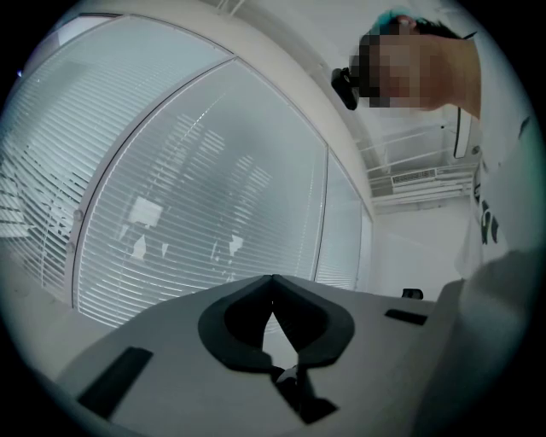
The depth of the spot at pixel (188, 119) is 0.384 m.
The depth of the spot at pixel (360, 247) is 1.567 m.
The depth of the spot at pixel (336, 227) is 1.053 m.
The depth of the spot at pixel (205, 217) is 0.419 m.
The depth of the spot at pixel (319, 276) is 0.811 m.
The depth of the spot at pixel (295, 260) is 0.689 m.
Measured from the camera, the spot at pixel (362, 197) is 1.856 m away.
